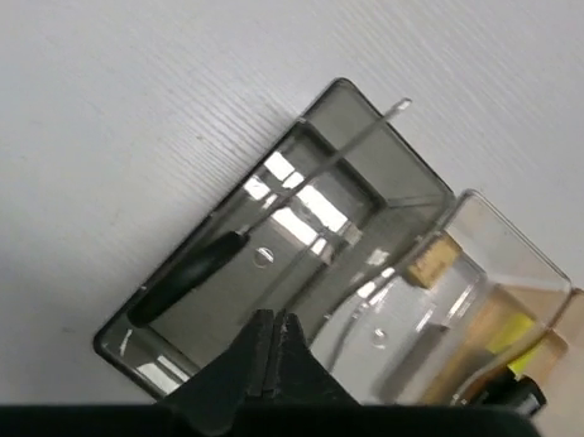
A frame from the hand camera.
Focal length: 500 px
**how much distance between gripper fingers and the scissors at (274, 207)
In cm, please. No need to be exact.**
Looks like 14cm.

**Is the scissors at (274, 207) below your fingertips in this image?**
No.

